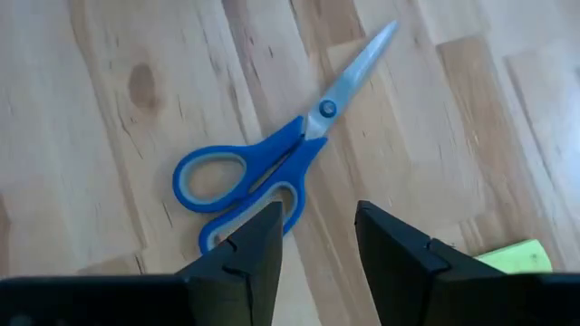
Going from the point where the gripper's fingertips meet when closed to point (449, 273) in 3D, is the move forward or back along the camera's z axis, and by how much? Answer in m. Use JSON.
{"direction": "back", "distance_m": 0.050}

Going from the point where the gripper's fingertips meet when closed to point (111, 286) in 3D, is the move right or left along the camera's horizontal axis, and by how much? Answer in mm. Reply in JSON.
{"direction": "left", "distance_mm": 32}

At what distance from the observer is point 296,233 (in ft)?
0.610

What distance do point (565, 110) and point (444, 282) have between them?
22.4 cm

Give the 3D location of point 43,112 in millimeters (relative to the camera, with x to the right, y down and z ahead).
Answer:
(-159, -33, 185)

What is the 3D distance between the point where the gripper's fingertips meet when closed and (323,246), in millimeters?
84

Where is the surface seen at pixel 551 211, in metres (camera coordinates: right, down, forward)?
(0.171, 0.032, 0.195)

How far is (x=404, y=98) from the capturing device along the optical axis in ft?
0.651

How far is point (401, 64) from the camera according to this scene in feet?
0.658

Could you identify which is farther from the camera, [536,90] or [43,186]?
[536,90]

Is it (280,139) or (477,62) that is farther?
(477,62)

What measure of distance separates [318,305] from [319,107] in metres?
0.124

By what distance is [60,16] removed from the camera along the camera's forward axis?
19.2 centimetres

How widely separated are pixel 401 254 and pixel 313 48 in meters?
0.162

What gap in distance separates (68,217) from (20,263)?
0.037 metres

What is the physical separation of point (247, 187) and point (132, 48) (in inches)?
4.71

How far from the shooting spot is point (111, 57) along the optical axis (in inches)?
7.52

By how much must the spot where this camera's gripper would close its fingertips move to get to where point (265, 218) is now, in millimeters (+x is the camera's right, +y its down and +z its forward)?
(-20, -2, -20)

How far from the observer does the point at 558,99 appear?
0.669 feet

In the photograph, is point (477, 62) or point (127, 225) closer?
point (127, 225)

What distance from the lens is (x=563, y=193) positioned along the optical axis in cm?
19.7

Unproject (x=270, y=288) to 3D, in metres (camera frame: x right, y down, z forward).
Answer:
(-0.007, 0.034, 0.081)

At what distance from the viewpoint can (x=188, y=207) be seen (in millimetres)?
179

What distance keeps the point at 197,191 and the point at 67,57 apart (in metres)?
0.122

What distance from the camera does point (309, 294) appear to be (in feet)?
0.599
